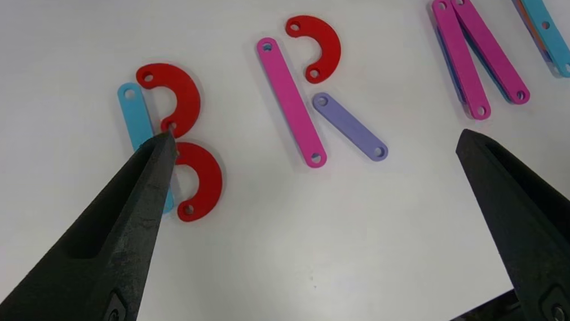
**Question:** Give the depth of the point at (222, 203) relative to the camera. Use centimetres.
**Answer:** 33.0 cm.

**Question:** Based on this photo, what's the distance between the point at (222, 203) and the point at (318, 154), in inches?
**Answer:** 3.8 in.

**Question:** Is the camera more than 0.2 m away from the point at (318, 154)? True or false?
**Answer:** True.

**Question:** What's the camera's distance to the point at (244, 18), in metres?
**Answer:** 0.358 m.

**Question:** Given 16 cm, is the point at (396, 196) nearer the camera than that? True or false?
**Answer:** False.

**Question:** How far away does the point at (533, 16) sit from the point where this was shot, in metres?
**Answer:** 0.367 m.

